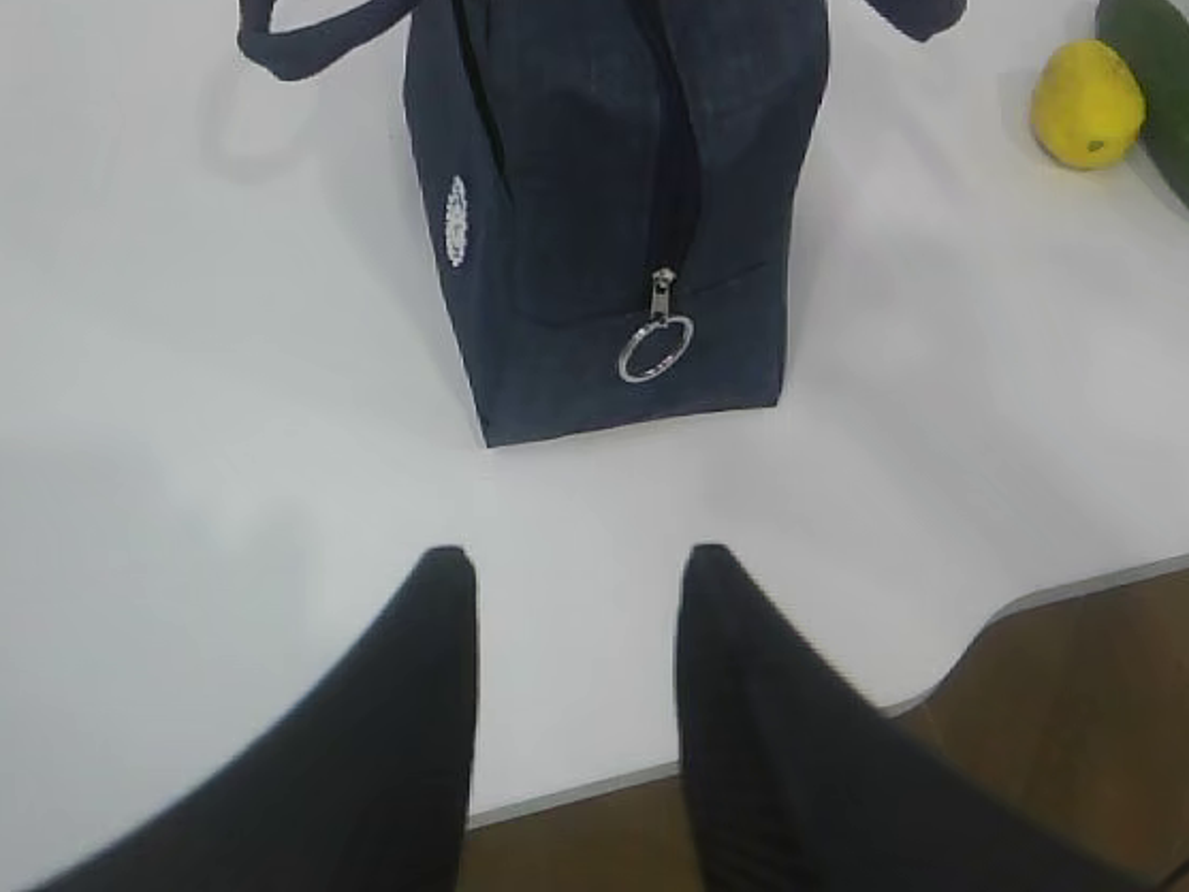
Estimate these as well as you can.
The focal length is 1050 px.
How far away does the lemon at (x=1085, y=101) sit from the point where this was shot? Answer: The lemon at (x=1085, y=101) sits about 48.3 centimetres away.
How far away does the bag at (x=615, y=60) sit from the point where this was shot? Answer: The bag at (x=615, y=60) sits about 29.6 centimetres away.
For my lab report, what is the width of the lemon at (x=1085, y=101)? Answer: It's about 5.1 centimetres across.
